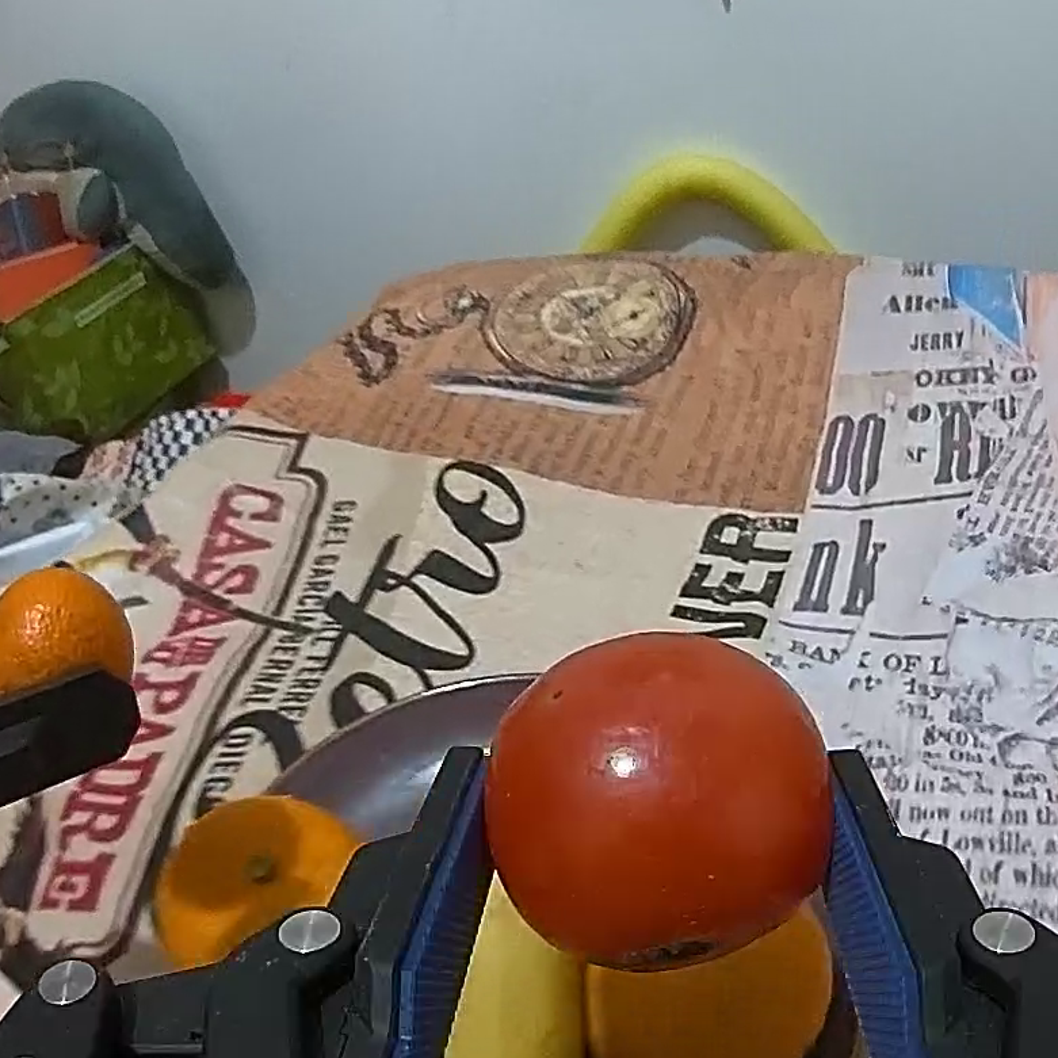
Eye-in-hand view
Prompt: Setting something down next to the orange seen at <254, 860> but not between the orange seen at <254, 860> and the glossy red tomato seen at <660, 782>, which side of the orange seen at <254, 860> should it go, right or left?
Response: left

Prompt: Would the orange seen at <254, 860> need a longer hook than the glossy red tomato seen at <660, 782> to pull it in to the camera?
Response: yes

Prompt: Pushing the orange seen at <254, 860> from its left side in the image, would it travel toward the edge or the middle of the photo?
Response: the middle

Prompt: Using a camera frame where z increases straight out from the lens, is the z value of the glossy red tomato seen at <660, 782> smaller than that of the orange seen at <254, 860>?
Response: yes

